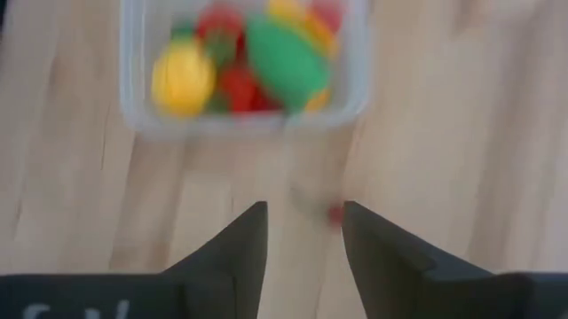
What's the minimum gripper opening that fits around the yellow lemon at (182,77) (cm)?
Best guess: 4.4 cm.
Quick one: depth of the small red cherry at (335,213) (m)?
Close to 0.239 m.
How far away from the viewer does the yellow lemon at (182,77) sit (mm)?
Approximately 201 mm.
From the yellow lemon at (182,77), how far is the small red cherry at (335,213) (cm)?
Roughly 15.8 cm.
